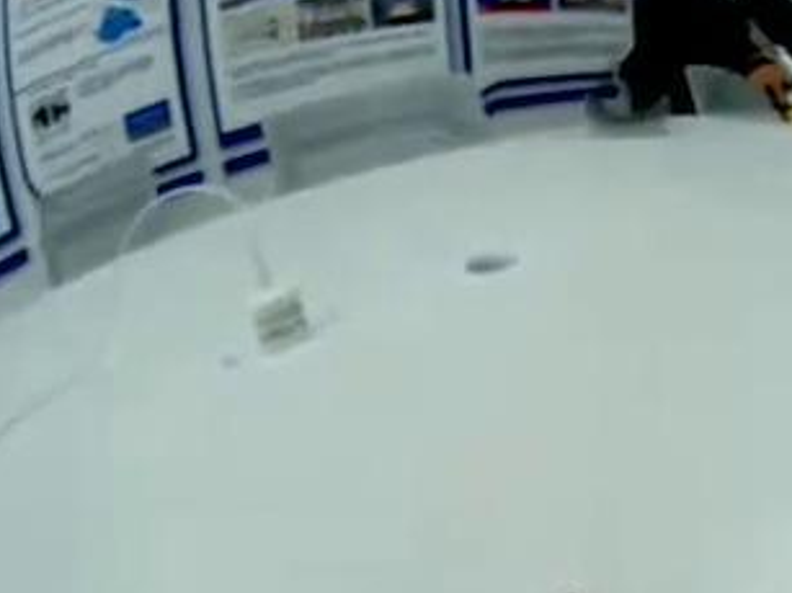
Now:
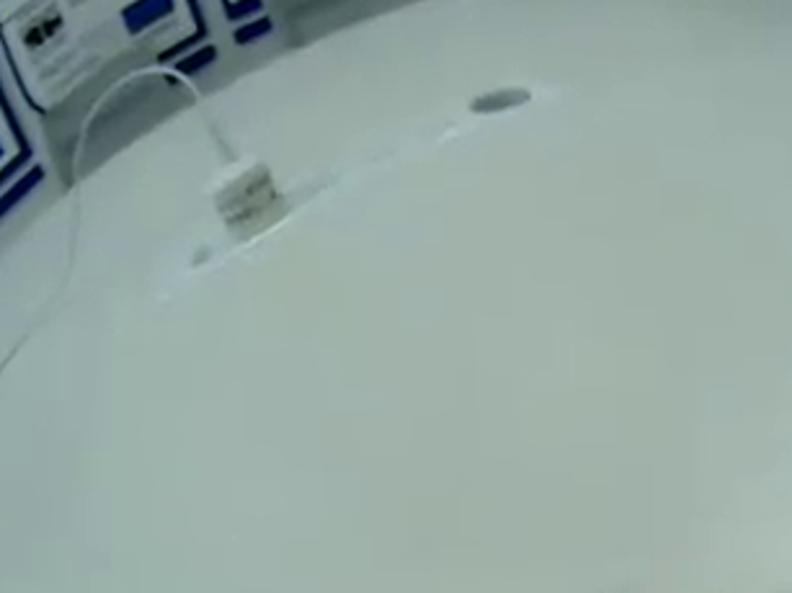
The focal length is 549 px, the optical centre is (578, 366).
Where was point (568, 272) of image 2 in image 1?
[556, 396]
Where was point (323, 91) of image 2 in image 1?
[330, 235]
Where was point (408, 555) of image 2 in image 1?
[441, 585]
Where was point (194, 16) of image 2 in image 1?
[189, 138]
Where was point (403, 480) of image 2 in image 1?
[435, 535]
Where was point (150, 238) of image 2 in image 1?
[174, 339]
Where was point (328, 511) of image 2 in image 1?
[371, 556]
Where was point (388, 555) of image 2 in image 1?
[424, 585]
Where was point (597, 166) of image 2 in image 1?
[575, 319]
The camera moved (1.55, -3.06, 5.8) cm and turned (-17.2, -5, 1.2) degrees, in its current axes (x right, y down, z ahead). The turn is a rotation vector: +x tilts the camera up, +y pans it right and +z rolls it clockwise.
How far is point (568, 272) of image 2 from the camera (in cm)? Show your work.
Match in image 1: (556, 396)
Lens distortion: small
With the camera's turn undone = (556, 396) rotated by (17.2, 5, -1.2) degrees = (603, 228)
Shift in y = 228 - 272 = -44 px
Pixels from centre = 228 - 366 = -138 px
Depth = (focal length * move down - pixels from centre * move ahead) / shift = (549 * (-3.06) - (-138) * 5.8) / (-44) = (-1679.94 - (-800.4)) / (-44) = -879.54 / (-44) = 20.0 cm
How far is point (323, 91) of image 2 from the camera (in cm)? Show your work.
Match in image 1: (330, 235)
Lens distortion: too large to triangulate
Depth by eye: about 43.7 cm
